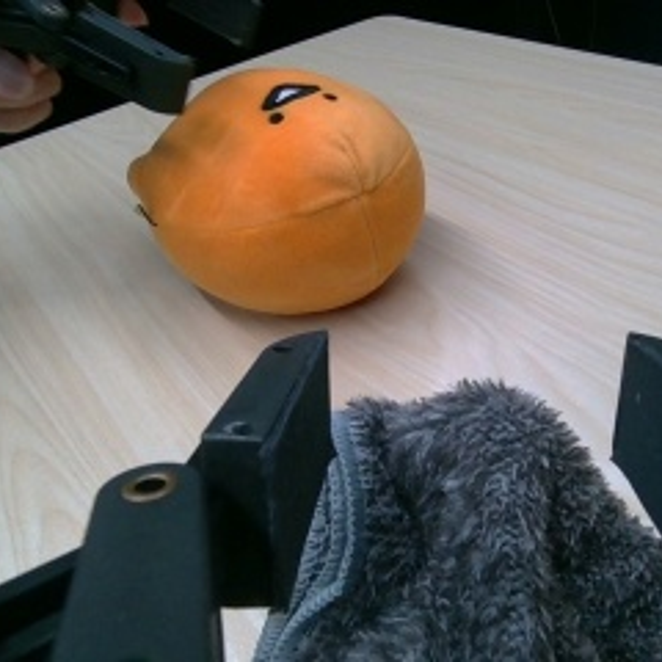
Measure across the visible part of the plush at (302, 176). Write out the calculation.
Real span ≈ 11.4 cm
Edges: (196, 283), (379, 100)
Span in pixels = √((379 - 196)² + (283 - 100)²) = 259 px
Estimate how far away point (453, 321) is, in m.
0.279
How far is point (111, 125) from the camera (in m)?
0.530
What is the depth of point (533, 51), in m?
0.547
